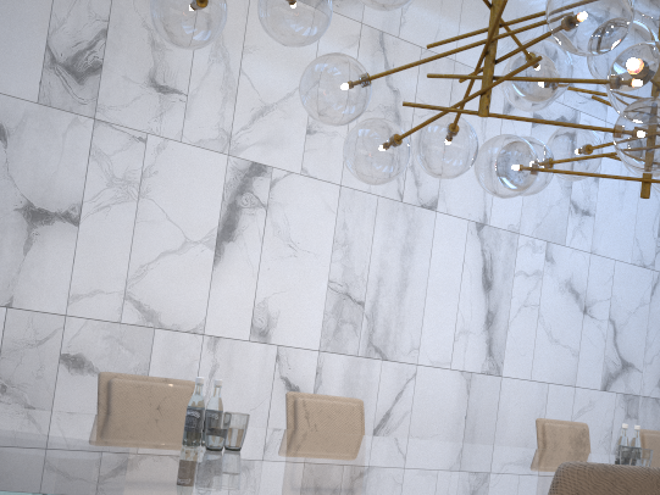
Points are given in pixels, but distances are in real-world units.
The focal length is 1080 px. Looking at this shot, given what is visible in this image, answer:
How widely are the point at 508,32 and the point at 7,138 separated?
11.8ft

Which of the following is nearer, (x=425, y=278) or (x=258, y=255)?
(x=258, y=255)

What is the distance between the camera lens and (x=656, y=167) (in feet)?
13.1

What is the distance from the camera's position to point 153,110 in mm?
7194

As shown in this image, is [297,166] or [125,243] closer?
[125,243]

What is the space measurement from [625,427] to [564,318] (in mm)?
5099

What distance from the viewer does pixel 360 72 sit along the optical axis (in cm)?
420

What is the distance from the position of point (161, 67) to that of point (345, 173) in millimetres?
1662

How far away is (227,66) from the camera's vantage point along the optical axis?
7.55 meters

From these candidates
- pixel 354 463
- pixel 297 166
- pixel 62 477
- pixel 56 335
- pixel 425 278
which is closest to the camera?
pixel 62 477

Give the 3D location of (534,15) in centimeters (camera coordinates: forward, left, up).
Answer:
(408, -77, 87)

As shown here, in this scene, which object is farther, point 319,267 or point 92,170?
point 319,267

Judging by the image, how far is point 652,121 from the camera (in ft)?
12.1

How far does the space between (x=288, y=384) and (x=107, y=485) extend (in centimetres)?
568

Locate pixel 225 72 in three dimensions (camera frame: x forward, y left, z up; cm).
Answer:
(754, 71, 120)

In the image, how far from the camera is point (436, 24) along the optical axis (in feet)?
28.7

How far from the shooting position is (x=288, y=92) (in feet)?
25.8

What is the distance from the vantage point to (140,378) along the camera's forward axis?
4762 millimetres

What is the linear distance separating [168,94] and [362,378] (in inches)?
102

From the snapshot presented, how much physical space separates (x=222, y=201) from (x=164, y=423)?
136 inches

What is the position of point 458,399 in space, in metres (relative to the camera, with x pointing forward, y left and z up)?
(8.89, -1.06, -1.26)

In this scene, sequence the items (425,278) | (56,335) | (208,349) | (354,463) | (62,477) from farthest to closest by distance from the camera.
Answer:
(425,278) → (208,349) → (56,335) → (354,463) → (62,477)

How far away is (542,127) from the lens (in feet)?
31.3
